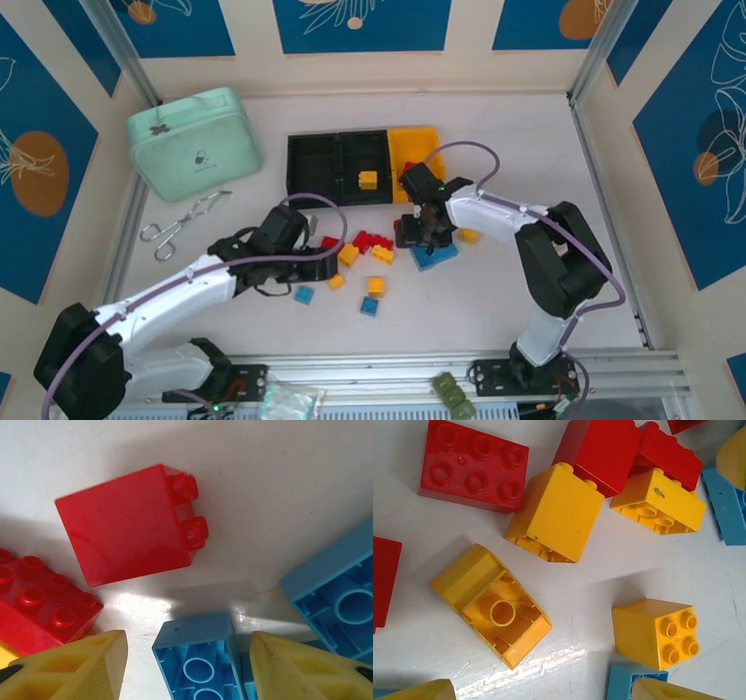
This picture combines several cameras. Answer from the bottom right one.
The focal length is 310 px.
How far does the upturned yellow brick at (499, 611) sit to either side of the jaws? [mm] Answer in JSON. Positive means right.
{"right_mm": -21}
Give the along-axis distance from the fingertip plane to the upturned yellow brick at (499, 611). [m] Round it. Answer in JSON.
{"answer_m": 0.06}
